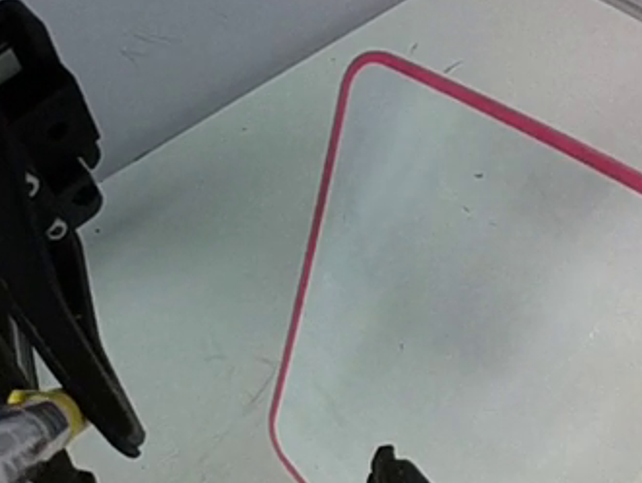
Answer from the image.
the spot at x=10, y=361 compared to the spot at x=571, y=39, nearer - the spot at x=10, y=361
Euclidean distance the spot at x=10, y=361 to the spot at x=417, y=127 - 0.215 m
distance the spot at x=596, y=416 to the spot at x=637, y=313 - 0.046 m
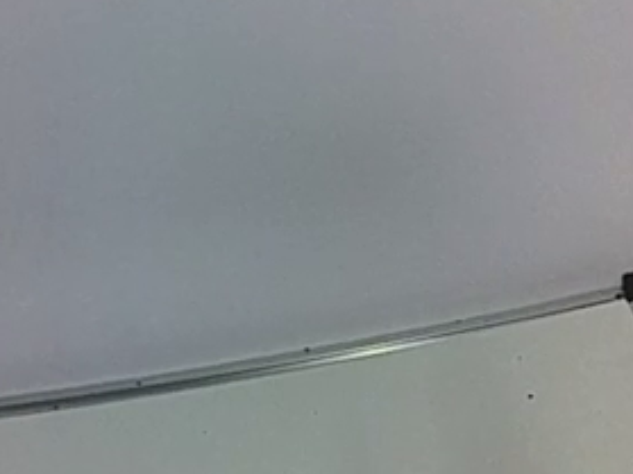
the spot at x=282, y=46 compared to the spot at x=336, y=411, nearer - the spot at x=282, y=46
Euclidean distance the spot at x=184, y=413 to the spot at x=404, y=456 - 0.188 m
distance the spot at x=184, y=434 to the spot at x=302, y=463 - 0.105 m
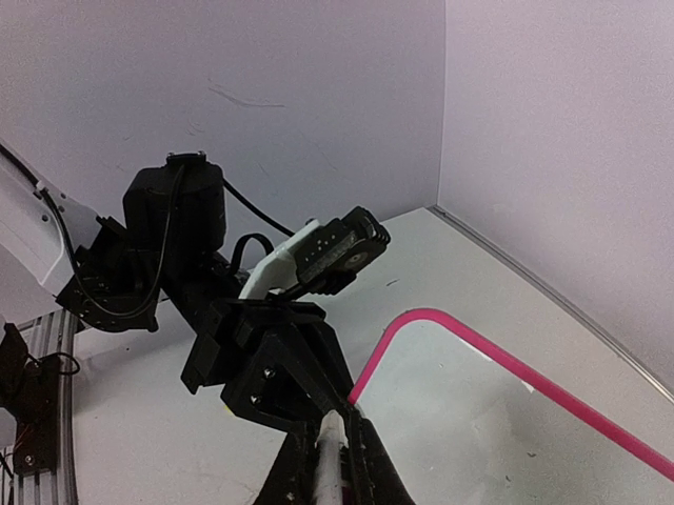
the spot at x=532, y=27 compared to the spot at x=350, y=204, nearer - the spot at x=532, y=27
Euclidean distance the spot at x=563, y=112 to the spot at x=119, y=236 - 0.558 m
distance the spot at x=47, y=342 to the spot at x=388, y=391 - 0.583 m
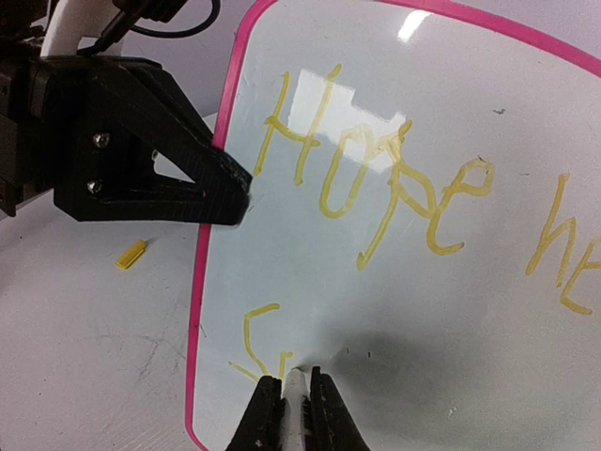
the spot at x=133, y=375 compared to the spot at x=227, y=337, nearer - the spot at x=227, y=337
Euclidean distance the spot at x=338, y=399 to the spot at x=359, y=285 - 0.053 m
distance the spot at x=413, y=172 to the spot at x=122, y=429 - 0.290 m
